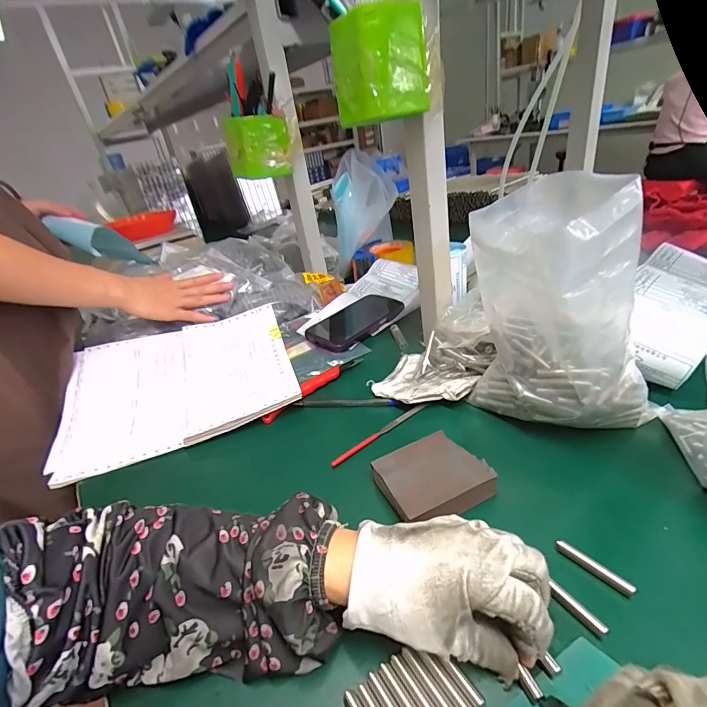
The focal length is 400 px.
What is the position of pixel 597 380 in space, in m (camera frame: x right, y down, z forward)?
(0.201, 0.023, 0.329)

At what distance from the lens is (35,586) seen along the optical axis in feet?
0.70

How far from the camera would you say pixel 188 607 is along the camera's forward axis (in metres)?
0.24

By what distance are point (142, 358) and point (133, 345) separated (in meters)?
0.03

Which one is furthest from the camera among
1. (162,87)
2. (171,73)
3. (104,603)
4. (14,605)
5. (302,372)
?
(162,87)

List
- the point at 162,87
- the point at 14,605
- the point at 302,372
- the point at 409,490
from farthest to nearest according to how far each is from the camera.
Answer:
the point at 162,87 → the point at 302,372 → the point at 409,490 → the point at 14,605

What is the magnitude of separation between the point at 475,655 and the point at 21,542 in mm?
264

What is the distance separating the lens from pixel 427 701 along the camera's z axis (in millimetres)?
219

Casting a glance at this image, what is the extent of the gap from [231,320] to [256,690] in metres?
0.49

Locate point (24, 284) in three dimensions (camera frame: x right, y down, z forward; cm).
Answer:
(-39.5, -8.3, 48.0)

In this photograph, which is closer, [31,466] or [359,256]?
[31,466]

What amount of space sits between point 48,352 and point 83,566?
0.42m

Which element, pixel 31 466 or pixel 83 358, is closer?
pixel 31 466

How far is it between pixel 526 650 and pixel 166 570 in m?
0.21

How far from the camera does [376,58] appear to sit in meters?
0.34

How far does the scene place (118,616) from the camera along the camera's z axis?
0.24 meters

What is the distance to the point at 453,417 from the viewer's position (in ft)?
1.44

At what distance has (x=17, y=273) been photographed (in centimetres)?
47.1

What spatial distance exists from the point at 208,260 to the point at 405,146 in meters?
0.80

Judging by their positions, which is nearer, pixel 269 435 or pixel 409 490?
pixel 409 490

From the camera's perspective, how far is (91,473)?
43.3 cm

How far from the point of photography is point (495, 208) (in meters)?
0.34

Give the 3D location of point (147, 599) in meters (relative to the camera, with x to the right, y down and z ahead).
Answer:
(-0.123, 0.147, 0.238)
